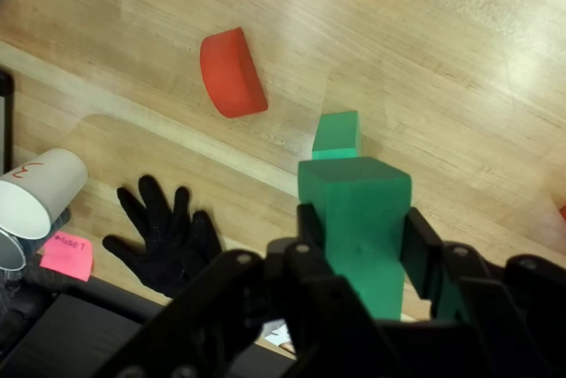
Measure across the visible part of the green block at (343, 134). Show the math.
True span ≈ 3.9 cm
Edges: (315, 136), (360, 134)
Span in pixels = √((360 − 315)² + (136 − 134)²) = 45 px
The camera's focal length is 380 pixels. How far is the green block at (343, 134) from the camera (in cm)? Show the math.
Depth = focal length × true span ÷ span in pixels = 380 × 3.9 ÷ 45 = 32.9 cm
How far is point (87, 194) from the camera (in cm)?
50.5
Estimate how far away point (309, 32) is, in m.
0.339
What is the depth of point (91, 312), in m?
2.357
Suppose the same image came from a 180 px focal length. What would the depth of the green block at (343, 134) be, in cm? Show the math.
Depth = focal length × true span ÷ span in pixels = 180 × 3.9 ÷ 45 = 15.6 cm
